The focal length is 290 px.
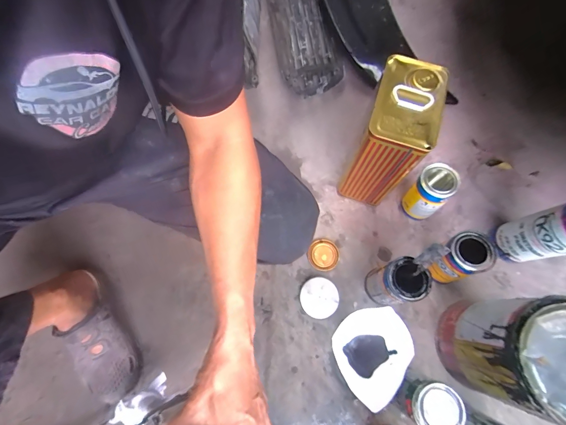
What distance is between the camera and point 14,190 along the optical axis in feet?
0.977

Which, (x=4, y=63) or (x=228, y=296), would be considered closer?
(x=4, y=63)

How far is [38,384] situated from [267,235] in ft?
1.843

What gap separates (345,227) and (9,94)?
562 mm

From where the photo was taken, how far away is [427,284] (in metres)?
0.481

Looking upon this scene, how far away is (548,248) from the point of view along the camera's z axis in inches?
20.18

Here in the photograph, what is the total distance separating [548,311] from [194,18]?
0.534 m

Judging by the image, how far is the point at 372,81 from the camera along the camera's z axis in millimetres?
722

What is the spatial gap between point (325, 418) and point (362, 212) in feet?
1.352

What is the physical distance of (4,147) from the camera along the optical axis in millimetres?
236

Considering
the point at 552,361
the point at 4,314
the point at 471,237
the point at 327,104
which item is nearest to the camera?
the point at 552,361

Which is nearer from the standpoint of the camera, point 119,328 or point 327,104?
point 119,328

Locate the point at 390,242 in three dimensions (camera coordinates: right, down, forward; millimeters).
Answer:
(236, 66, 644)

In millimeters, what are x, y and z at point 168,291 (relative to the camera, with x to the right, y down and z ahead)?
(-245, 168, 627)

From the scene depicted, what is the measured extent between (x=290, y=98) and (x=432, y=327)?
0.614 metres

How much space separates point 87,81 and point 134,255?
0.506 metres

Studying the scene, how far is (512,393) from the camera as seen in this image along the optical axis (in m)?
0.395

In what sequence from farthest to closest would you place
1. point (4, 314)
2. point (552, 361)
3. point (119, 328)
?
point (119, 328), point (4, 314), point (552, 361)

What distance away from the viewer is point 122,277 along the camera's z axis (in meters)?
0.626

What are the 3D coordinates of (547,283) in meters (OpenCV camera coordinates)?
(0.542, 0.146, 0.601)

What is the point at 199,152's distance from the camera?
0.339 metres

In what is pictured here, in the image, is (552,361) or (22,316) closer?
(552,361)

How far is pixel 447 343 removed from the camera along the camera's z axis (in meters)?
0.535
